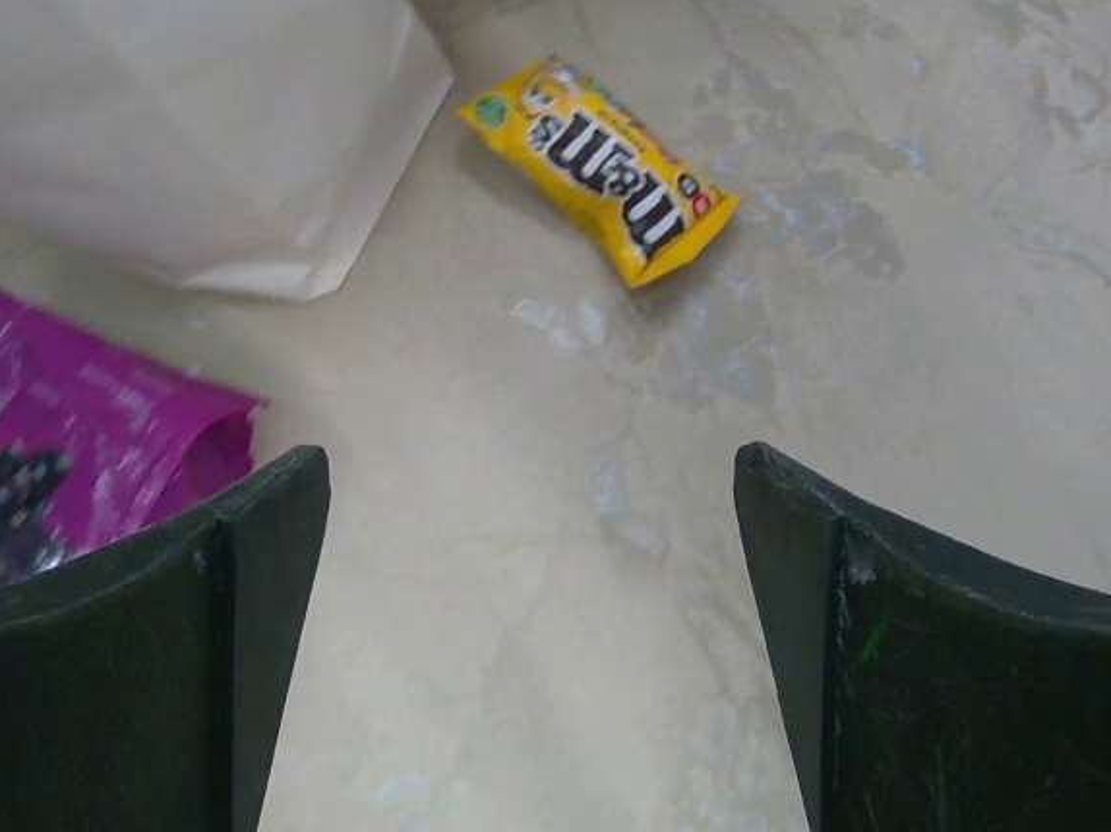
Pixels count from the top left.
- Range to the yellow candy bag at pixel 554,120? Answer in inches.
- ~12.6in
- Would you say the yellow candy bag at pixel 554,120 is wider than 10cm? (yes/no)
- no
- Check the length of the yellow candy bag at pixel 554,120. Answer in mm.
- ~110mm
